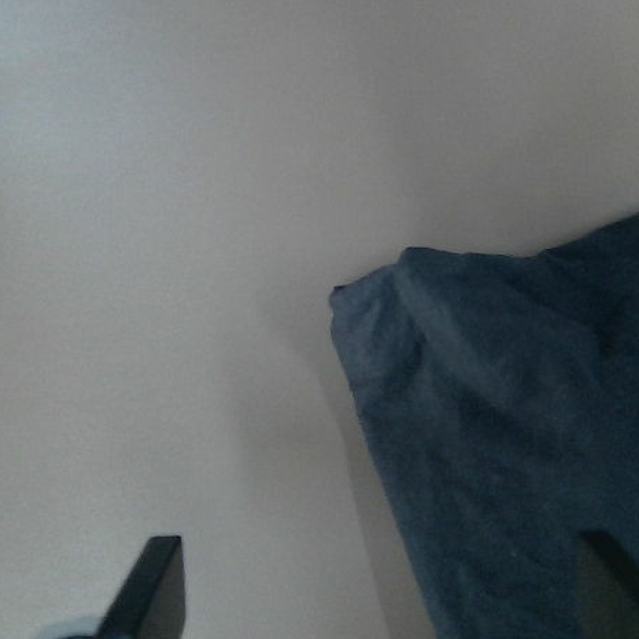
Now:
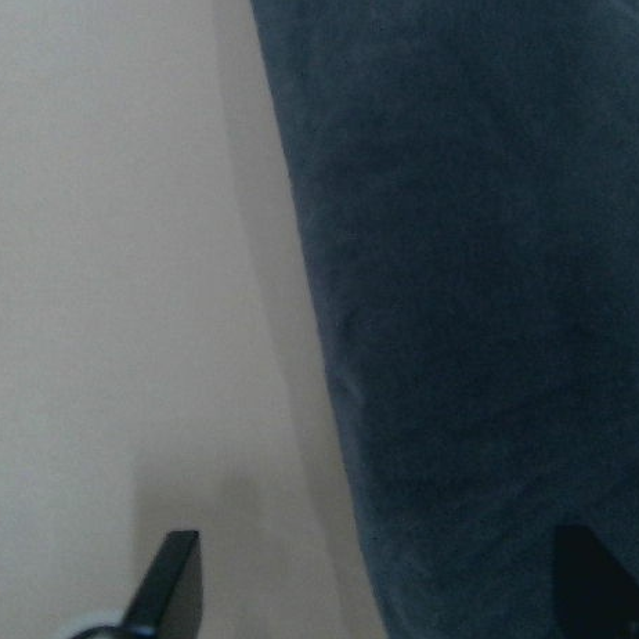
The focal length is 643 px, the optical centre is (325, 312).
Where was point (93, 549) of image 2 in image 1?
out of view
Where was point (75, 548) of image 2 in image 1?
out of view
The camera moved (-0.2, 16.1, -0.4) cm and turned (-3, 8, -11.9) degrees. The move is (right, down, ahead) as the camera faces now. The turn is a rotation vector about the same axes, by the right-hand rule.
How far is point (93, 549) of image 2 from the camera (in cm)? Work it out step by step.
In image 1: out of view, so can't triangulate
Depth ≈ 17.4 cm
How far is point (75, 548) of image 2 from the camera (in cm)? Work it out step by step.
In image 1: out of view, so can't triangulate
Depth ≈ 17.3 cm
